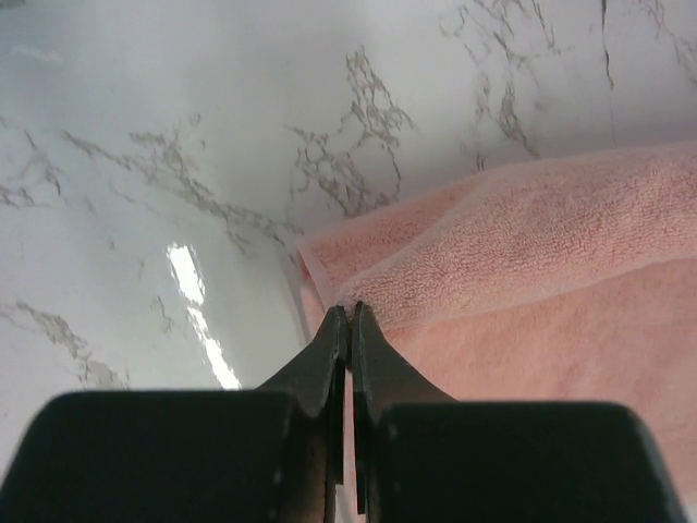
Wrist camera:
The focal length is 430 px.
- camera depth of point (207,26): 0.197 meters.
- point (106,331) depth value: 0.210 meters.
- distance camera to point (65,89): 0.187 meters.
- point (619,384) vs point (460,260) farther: Point (619,384).
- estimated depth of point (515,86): 0.242 meters.
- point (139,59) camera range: 0.192 meters.
